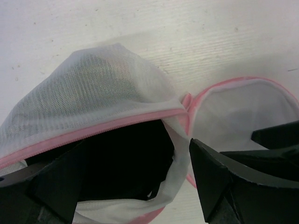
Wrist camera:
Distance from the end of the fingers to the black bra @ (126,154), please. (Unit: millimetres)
36 mm
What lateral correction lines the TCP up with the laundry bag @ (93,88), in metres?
0.029 m left
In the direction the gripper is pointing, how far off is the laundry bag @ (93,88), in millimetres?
8 mm
